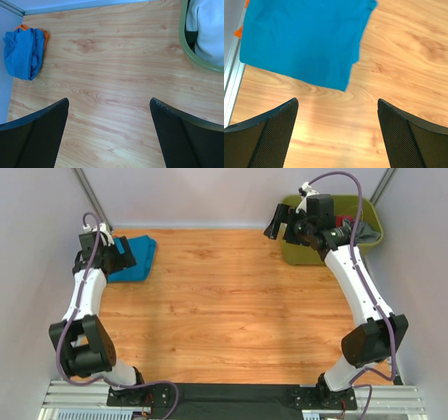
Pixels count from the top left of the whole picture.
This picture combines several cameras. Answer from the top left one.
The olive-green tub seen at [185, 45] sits 0.171 m from the gripper's fingertips.
